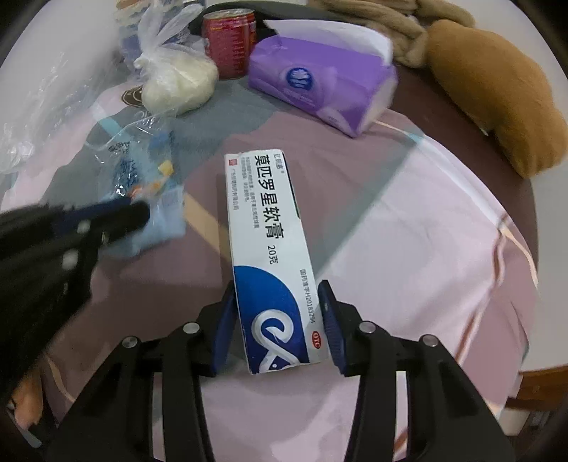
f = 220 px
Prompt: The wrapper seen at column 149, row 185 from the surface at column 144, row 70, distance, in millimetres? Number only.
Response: 131

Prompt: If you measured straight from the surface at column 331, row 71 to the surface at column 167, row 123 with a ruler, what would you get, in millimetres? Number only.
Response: 157

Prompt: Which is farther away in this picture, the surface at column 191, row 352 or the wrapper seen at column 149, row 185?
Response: wrapper seen at column 149, row 185

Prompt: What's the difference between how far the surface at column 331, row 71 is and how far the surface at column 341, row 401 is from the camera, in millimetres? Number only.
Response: 39

